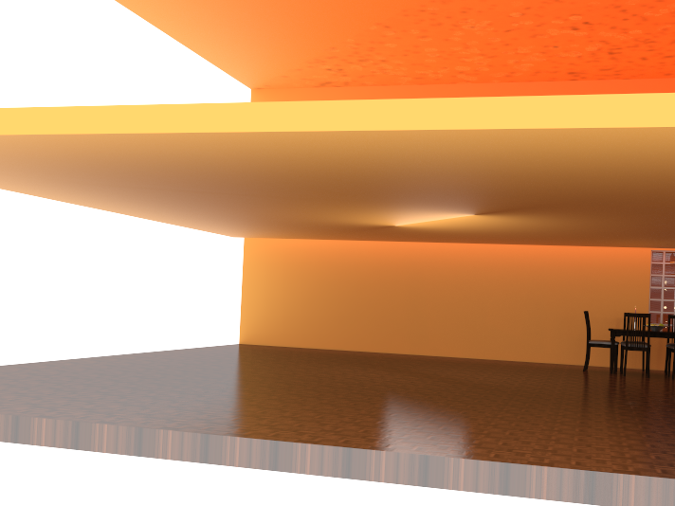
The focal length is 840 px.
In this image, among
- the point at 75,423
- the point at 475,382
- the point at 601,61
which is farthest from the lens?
the point at 601,61

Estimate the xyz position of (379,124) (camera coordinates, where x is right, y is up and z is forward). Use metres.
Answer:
(0.23, 0.69, 4.56)

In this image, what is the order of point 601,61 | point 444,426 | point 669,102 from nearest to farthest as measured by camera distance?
point 669,102
point 444,426
point 601,61

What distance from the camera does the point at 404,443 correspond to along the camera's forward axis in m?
4.68

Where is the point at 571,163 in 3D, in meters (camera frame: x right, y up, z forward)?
(1.46, 0.56, 5.27)

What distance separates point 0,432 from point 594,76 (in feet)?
32.3

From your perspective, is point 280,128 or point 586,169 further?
point 586,169

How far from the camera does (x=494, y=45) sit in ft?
36.2

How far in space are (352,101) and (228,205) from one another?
426 cm

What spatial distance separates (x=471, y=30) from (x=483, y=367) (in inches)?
168

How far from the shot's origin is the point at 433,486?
433cm

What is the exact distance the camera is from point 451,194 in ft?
23.1

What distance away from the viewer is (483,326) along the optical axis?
41.4 ft

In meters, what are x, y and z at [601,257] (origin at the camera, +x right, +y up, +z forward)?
(3.85, -0.06, 12.20)

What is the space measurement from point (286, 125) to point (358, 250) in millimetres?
8613

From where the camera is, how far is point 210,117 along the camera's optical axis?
4.85 metres

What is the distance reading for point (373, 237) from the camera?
12.1 m

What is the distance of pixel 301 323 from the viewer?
44.2ft

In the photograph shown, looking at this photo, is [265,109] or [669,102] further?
[265,109]

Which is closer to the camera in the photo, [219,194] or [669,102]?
[669,102]

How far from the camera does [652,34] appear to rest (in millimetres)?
10281

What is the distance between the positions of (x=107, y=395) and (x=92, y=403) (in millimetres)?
456

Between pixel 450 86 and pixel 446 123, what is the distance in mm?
8862
